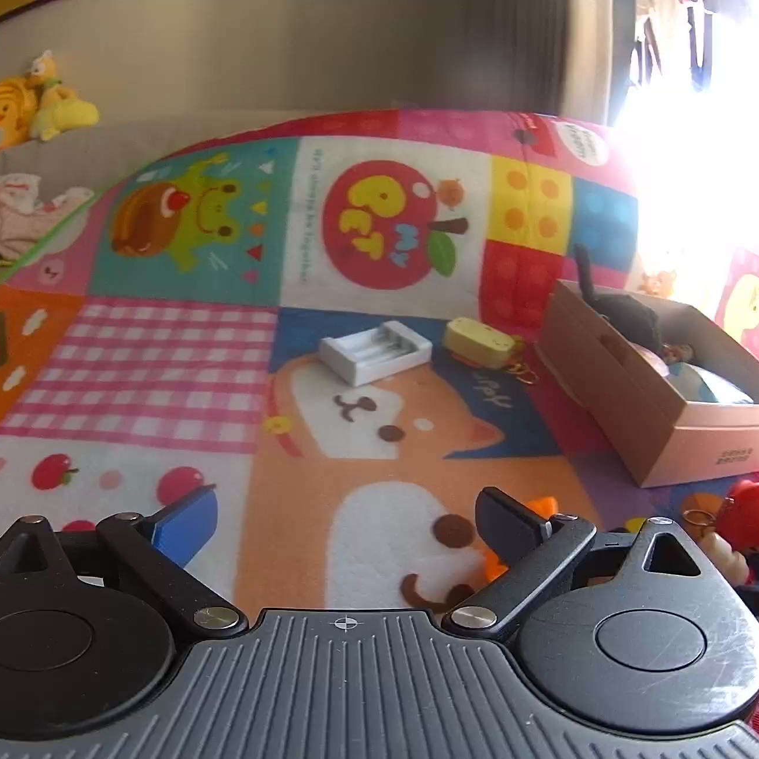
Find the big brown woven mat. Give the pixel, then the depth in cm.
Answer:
No big brown woven mat visible.
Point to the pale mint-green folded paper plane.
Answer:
No pale mint-green folded paper plane in view.
Does the photo show a white battery charger? (Y/N)
Answer:
Y.
What is the distance between the camera and the yellow keychain toy seen at (480, 342)?
Answer:
Approximately 32.3 centimeters.
Depth reading at the box seen at (653, 397)?
Answer:
Approximately 22.5 centimeters.
Where in the image do you see the mat, and how far from the camera (in cm)?
Answer:
(168, 362), 32.2 centimeters
